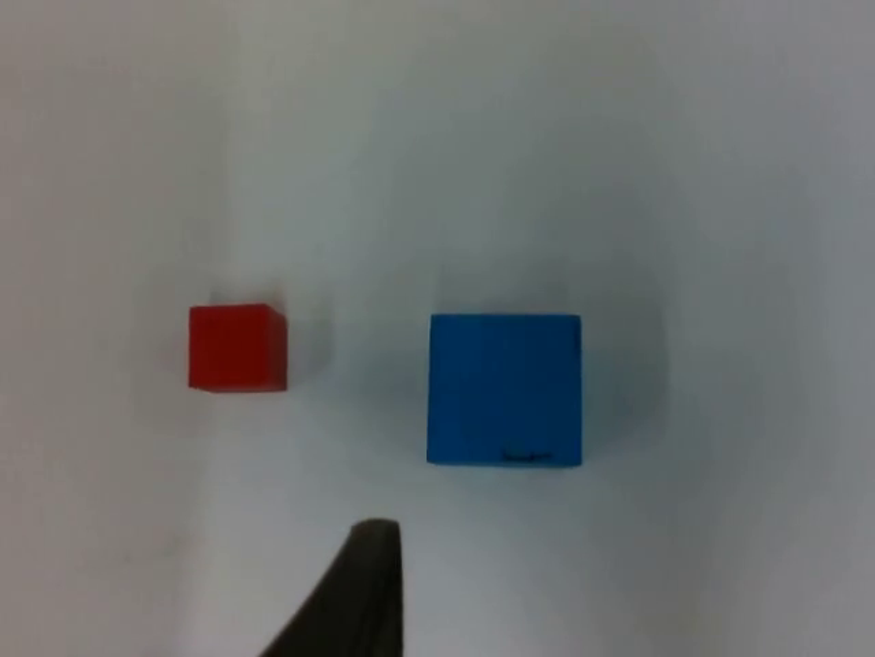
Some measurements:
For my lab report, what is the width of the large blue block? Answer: Approximately 1.9 in.
